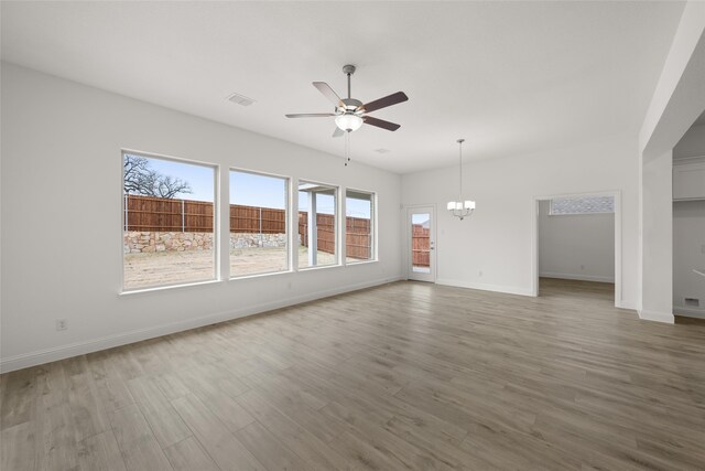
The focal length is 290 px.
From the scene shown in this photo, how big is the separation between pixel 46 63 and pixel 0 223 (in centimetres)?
167

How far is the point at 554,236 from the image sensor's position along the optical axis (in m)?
8.55

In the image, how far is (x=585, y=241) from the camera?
26.4 ft

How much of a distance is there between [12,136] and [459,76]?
4679 mm

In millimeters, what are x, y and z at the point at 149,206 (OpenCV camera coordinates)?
(-2801, -395, 3967)

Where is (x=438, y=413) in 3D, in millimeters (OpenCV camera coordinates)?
(663, 1360, 2207)

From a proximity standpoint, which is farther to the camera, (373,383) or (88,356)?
(88,356)

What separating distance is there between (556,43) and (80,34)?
166 inches

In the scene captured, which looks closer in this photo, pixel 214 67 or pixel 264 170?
pixel 214 67

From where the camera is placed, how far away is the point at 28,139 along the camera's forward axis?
9.85 feet

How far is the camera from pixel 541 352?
3293 millimetres

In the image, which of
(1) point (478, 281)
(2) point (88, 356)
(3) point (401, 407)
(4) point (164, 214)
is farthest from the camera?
(1) point (478, 281)

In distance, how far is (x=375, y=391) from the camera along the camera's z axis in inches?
99.1

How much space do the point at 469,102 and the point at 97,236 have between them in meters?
4.90

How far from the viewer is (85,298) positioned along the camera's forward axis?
3334 millimetres

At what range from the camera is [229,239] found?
4625 mm

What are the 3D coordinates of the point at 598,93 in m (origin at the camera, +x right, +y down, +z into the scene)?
(3.00, -1.73, 3.50)

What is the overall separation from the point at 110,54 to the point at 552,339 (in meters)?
5.88

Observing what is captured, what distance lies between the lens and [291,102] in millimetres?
3734

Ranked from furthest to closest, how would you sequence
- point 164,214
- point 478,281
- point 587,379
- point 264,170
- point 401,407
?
point 478,281 > point 264,170 > point 164,214 > point 587,379 > point 401,407

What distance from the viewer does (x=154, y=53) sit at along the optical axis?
2.77m

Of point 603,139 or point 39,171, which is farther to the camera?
point 603,139

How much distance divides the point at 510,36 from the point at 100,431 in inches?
175
